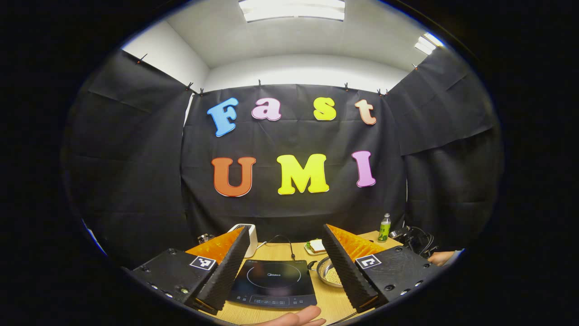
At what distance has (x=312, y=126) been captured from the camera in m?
1.034

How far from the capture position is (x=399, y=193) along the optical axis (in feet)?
2.882

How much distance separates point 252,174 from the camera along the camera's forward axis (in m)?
0.932

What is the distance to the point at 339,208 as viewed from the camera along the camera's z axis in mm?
891

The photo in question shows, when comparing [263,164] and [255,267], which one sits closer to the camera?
[255,267]

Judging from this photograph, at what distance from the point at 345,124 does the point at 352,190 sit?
582 mm

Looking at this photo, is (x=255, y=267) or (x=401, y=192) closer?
(x=255, y=267)

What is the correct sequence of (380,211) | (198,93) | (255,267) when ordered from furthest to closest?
(198,93) > (380,211) > (255,267)

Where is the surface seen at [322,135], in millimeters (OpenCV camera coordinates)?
(253, -247, 1027)

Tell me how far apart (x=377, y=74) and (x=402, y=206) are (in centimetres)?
217.1

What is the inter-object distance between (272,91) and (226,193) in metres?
0.970

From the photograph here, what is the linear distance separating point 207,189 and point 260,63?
2206 mm

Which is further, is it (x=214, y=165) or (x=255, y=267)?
(x=214, y=165)

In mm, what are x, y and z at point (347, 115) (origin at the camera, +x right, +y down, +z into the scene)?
(493, -463, 1061)

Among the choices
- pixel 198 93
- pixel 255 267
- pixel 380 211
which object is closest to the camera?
pixel 255 267

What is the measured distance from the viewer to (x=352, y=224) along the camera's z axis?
852mm

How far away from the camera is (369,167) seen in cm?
94.5

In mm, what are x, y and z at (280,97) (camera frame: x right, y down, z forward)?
(-64, -621, 1056)

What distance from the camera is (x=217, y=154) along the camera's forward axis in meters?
0.930

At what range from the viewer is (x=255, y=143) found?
3.228 feet

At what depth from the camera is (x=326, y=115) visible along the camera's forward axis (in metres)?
1.051

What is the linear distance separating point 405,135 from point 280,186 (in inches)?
44.61

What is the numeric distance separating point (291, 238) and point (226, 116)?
43.68 inches
